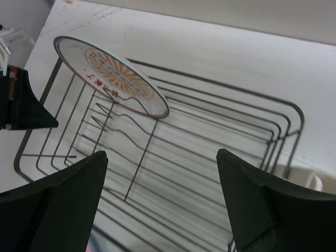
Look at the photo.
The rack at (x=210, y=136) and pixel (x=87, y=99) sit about 30.1 centimeters from each other.
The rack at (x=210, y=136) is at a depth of 37.1 centimeters.
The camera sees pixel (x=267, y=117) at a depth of 34.6 centimeters.
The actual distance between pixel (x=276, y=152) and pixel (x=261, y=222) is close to 28.8 centimeters.
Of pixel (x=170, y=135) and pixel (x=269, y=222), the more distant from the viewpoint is pixel (x=170, y=135).
